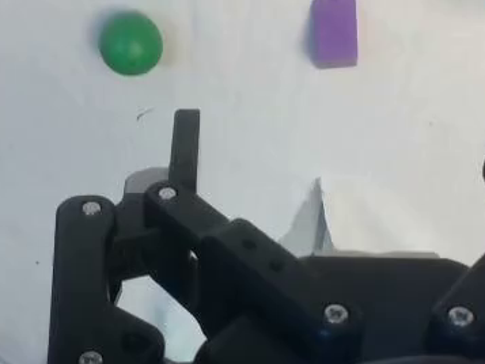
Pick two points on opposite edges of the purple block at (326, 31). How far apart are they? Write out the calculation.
Actual size ≈ 3.0 cm
Edge pixels: (311, 32), (355, 30)
Apparent size = sqrt((355 - 311)^2 + (32 - 30)^2) = 44 px
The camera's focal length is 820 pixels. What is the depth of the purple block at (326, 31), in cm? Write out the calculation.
Distance = focal length * actual size / apparent size = 820 * 3.0 / 44 = 55.9 cm
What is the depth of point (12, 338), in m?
0.875
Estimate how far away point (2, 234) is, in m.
0.757
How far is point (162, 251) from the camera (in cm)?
17.6
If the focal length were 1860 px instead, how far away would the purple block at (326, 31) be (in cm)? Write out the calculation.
Distance = focal length * actual size / apparent size = 1860 * 3.0 / 44 = 126.8 cm
